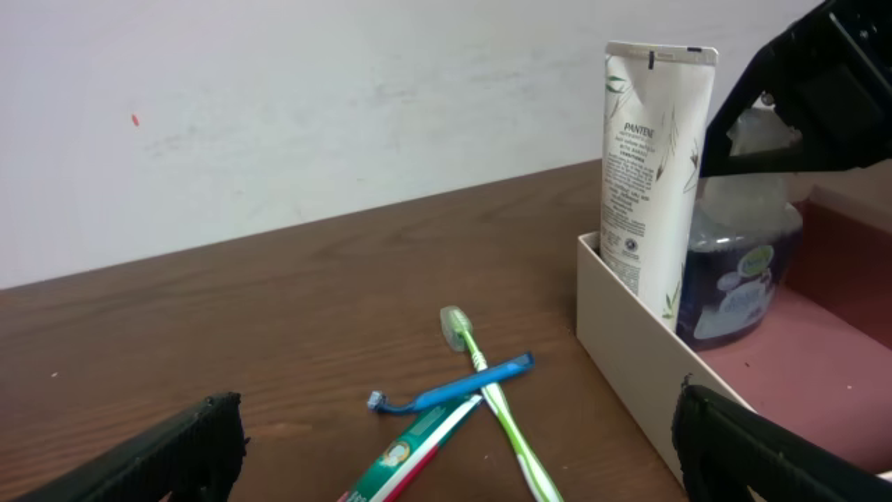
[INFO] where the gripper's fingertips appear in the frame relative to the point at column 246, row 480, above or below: above
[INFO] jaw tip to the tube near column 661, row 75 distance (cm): 20.6
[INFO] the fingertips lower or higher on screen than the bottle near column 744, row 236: lower
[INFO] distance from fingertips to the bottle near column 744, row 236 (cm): 25.7
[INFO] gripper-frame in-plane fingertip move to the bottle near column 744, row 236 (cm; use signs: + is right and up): 18.0, -3.9
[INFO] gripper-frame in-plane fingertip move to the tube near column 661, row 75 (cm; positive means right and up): 10.6, 5.2
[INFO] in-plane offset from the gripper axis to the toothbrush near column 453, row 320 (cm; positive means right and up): 0.3, -14.0
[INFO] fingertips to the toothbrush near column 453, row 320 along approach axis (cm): 23.7
